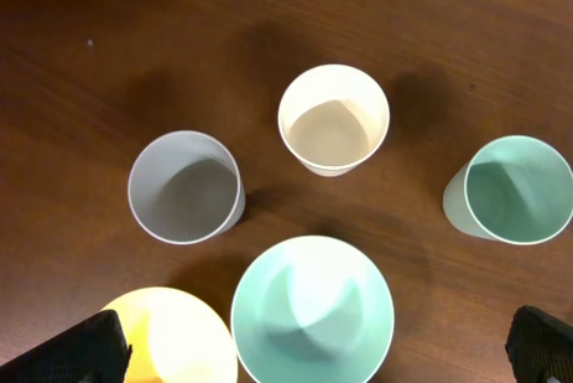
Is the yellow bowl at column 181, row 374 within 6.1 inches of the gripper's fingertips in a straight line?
Nope.
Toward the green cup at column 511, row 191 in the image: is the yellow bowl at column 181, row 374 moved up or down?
Up.
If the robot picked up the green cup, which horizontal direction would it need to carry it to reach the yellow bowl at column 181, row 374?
Left.
